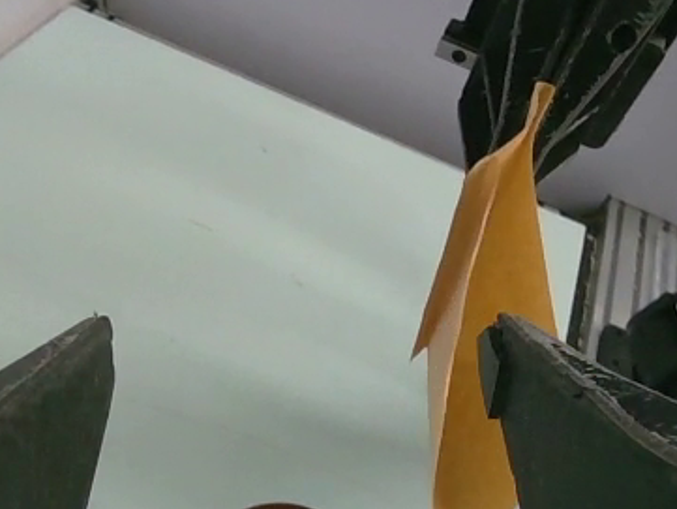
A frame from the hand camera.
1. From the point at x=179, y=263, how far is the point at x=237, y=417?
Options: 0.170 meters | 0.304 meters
0.170 meters
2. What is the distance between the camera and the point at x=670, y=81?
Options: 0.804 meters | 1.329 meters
0.804 meters
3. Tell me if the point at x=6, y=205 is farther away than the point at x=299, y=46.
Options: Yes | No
No
